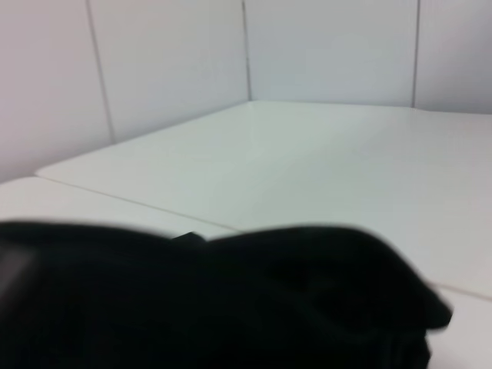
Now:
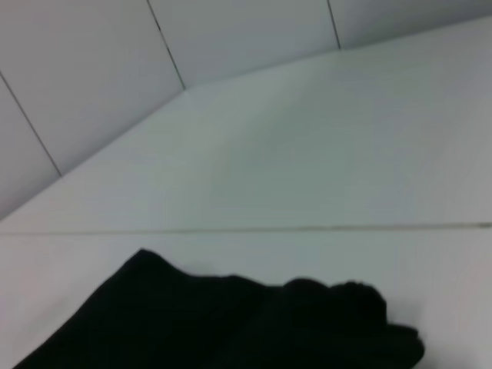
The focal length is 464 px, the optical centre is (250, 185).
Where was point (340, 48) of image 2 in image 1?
[413, 107]
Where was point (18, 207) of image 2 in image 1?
[66, 157]
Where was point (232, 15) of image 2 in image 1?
[319, 46]
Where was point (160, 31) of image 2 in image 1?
[246, 39]
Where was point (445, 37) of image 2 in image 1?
out of view
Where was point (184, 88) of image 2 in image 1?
[249, 99]
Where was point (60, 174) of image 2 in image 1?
[113, 141]
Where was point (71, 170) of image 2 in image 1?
[124, 140]
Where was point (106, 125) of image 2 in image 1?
[169, 110]
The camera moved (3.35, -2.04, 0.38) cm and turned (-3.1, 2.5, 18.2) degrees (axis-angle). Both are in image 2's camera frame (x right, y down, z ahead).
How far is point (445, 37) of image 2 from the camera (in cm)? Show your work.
In image 1: out of view, so can't triangulate
Depth by eye ≈ 77.4 cm
